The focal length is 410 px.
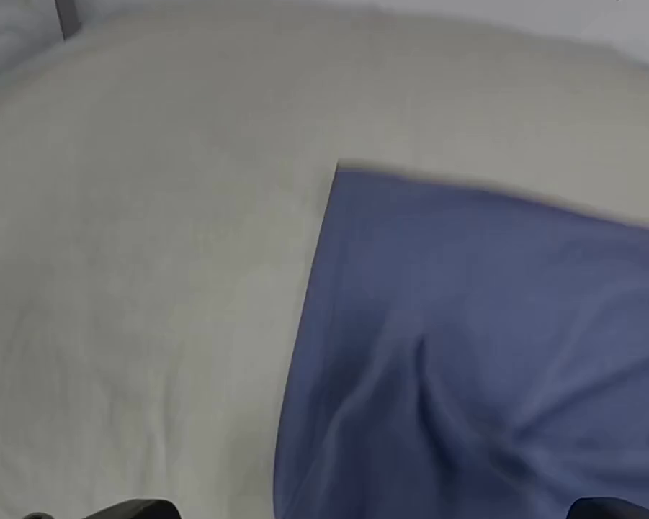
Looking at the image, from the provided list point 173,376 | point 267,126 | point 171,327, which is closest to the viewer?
point 173,376

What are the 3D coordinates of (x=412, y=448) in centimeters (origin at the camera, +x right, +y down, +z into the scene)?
(4.5, 10.0, 19.7)

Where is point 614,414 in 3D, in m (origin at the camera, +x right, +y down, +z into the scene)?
(0.180, 0.094, 0.199)

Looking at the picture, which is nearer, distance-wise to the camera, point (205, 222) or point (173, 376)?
point (173, 376)

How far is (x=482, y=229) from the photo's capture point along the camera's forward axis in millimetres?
305

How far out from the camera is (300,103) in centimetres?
45.3

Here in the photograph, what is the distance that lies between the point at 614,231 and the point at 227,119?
40.5cm

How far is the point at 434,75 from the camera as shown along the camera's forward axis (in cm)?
52.3

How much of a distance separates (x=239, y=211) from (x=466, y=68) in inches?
17.21

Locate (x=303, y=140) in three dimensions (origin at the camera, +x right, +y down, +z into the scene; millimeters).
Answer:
(-22, -117, 395)

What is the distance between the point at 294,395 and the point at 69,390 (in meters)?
0.149

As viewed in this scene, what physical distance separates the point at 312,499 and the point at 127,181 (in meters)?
0.328

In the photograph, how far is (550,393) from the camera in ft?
0.689

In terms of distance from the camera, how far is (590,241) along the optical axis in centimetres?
29.3

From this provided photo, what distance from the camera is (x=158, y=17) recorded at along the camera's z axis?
87.0cm

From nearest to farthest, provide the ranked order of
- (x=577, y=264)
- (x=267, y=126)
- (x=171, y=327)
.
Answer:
1. (x=171, y=327)
2. (x=577, y=264)
3. (x=267, y=126)

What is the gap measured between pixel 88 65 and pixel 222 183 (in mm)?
556

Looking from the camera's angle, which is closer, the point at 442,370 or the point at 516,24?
the point at 442,370

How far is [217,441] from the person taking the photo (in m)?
0.203

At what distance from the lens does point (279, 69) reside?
533 millimetres

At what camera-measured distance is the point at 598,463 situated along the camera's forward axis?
0.179 m

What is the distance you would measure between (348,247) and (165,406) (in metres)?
0.164

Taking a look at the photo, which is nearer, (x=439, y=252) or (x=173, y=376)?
(x=173, y=376)
